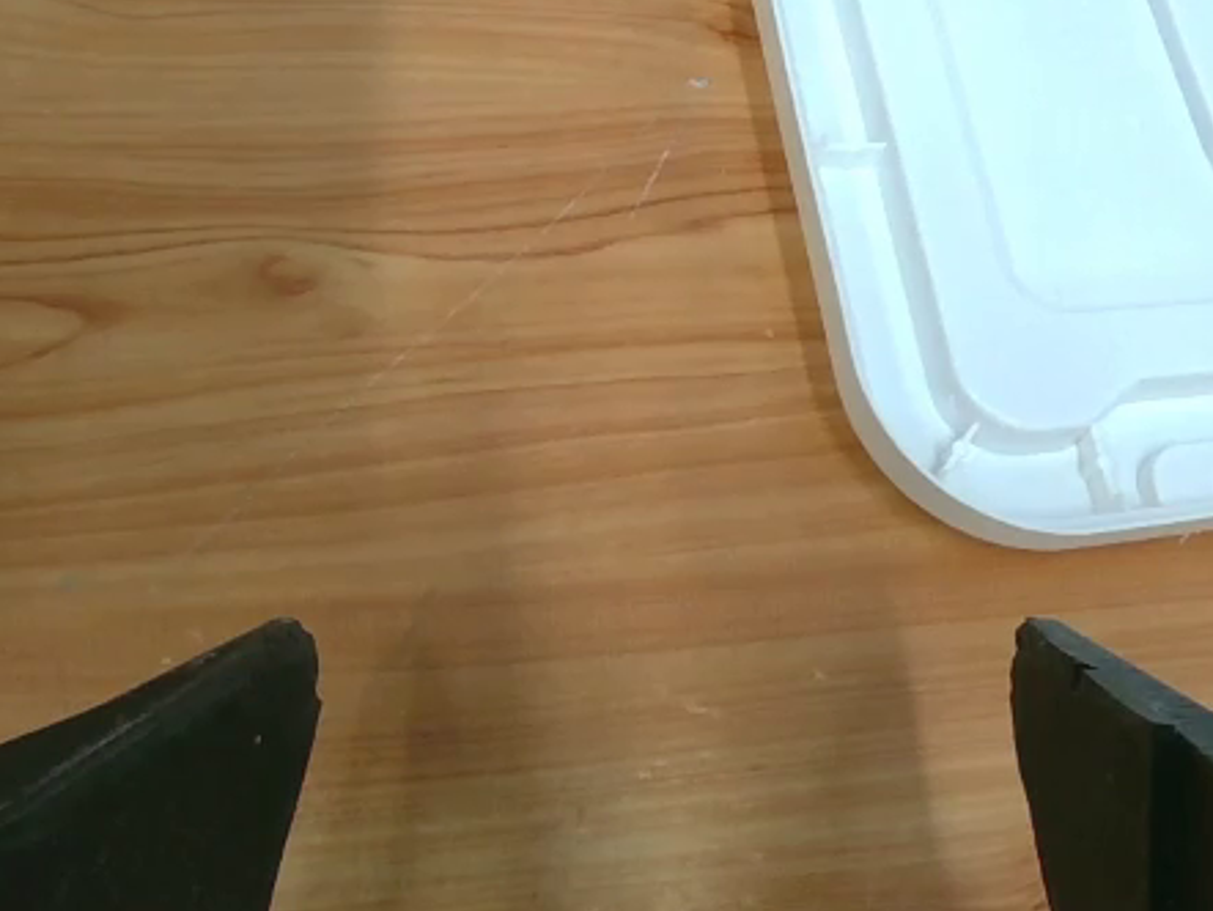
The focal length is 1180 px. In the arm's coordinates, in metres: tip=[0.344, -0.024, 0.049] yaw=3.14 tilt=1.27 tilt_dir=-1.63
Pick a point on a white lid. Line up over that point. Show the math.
White lid: pixel (1110, 37)
Spot straight below the gripper: (630, 708)
Gap right in the picture ≈ 0.093 m
Gap up in the picture ≈ 0.139 m
Picture right, in the arm's axes = (cos(yaw), sin(yaw)) = (cos(3.14), sin(3.14)) = (-1.000, 0.002)
Picture up, in the arm's axes = (-sin(yaw), cos(yaw)) = (-0.002, -1.000)
Move = gap right × picture right + gap up × picture up = 0.093 × (-1.000, 0.002) + 0.139 × (-0.002, -1.000) = (-0.093, -0.139) m
Goal = tip + move = (0.344, -0.024) + (-0.093, -0.139) = (0.251, -0.163) m
Distance to move = √((-0.093)² + (-0.139)²) = 0.167 m
Already lined up (within 0.02 m)? 0.167 ≥ 0.02, so no
